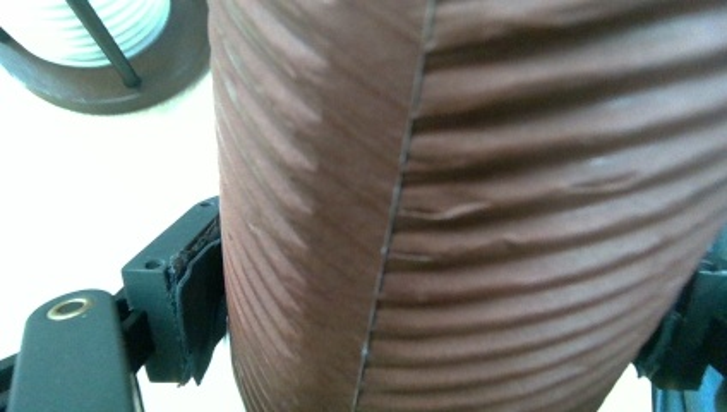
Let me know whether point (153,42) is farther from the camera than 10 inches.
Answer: No.
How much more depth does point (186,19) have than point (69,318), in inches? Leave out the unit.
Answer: 5
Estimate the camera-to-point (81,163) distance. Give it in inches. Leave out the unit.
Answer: 7
